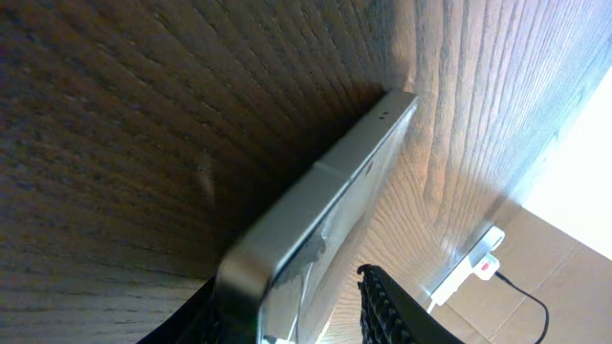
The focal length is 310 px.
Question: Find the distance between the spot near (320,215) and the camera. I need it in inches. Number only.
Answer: 2.7

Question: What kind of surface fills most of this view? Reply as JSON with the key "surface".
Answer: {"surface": "brown wood with visible grain"}

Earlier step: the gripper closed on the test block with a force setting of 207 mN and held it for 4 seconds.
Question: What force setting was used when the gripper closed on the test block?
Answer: The force setting was 207 mN.

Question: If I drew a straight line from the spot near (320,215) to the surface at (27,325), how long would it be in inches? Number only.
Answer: 2.4

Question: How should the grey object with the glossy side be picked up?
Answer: Gently, by its edges

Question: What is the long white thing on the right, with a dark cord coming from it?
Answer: It looks like a power strip

